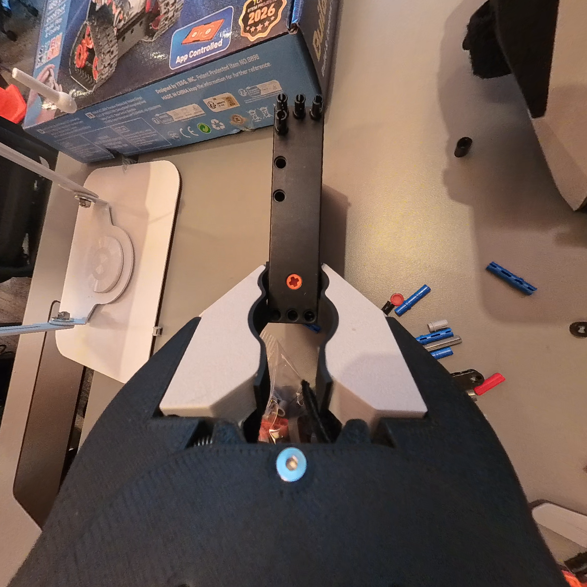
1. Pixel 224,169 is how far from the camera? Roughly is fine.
~22 centimetres
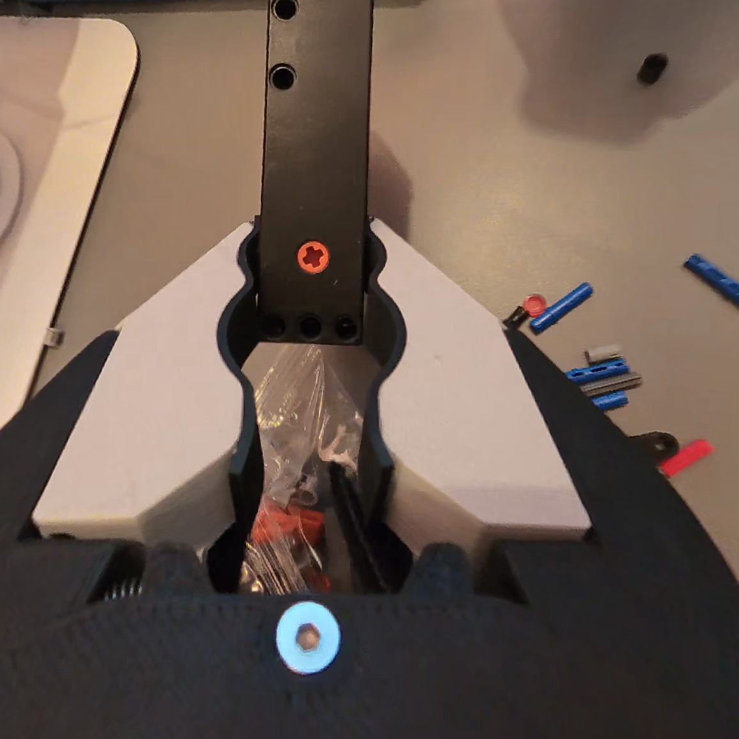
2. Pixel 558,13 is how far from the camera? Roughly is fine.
~20 centimetres
